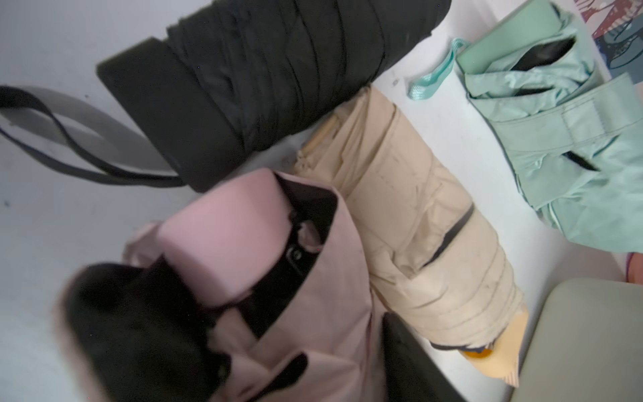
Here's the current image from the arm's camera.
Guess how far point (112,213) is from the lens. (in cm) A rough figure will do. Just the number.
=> 9
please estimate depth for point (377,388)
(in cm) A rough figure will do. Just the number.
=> 7
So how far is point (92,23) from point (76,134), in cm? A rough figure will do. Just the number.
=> 4
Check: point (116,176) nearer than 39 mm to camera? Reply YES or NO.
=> NO.
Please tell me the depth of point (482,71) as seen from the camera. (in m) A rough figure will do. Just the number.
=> 0.15
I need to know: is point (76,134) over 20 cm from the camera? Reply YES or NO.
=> NO.
